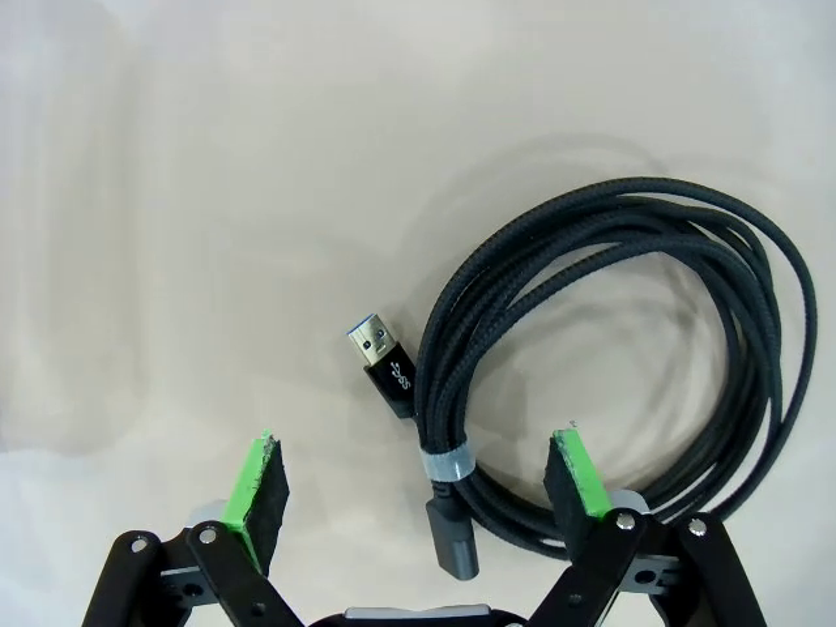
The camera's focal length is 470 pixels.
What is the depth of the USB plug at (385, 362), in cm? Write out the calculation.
Real size ≈ 3.1 cm
Edges: (359, 322), (413, 404)
Apparent size = √((413 − 359)² + (404 − 322)²) = 98 px
Distance = focal length × real size ÷ apparent size = 470 × 3.1 ÷ 98 = 14.9 cm
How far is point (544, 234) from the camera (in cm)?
13.2
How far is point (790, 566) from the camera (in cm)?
17.5
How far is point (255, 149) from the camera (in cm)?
14.2
